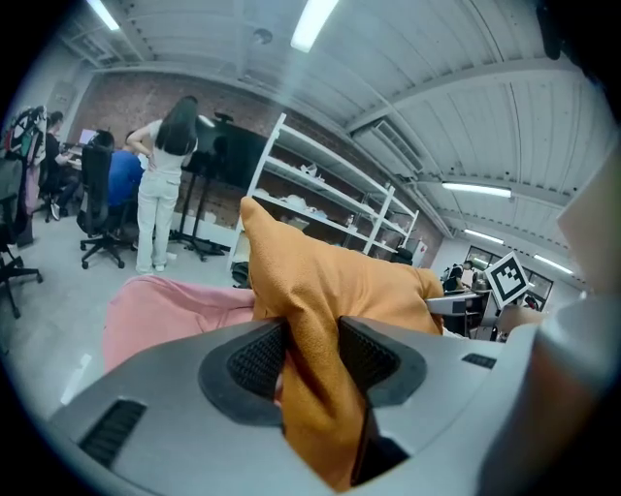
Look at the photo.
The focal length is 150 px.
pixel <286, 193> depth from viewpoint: 2.2 metres
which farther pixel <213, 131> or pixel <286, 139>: pixel <286, 139>
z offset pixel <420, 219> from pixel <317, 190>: 1.6 metres
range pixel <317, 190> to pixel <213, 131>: 1.7 metres
